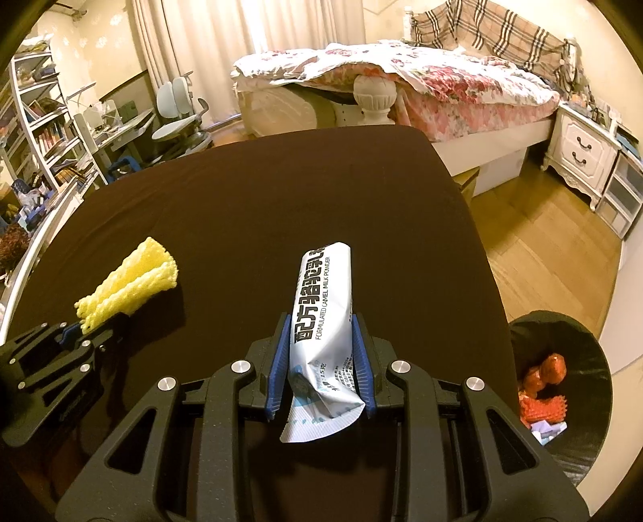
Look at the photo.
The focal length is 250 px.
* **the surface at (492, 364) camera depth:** 98 millimetres
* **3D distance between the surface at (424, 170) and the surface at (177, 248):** 239 millimetres
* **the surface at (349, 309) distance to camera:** 109 millimetres
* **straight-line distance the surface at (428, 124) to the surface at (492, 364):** 627 millimetres
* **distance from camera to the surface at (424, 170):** 211 millimetres
